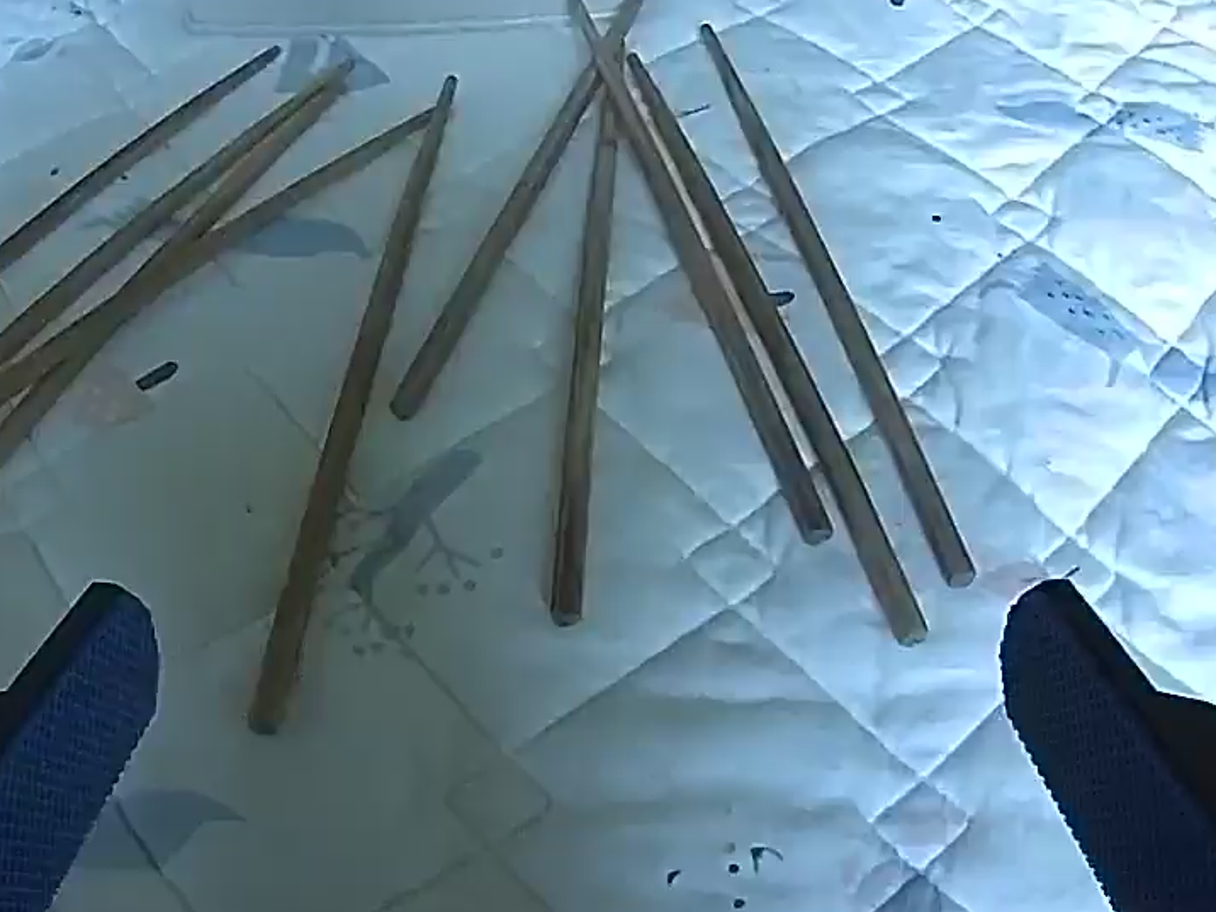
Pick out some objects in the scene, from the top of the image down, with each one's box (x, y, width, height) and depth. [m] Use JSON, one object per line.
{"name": "wooden chopstick", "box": [698, 24, 279, 562], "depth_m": 0.238}
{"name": "wooden chopstick", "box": [630, 56, 297, 588], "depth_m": 0.235}
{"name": "wooden chopstick", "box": [248, 78, 209, 657], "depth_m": 0.227}
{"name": "wooden chopstick", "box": [547, 109, 71, 516], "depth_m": 0.242}

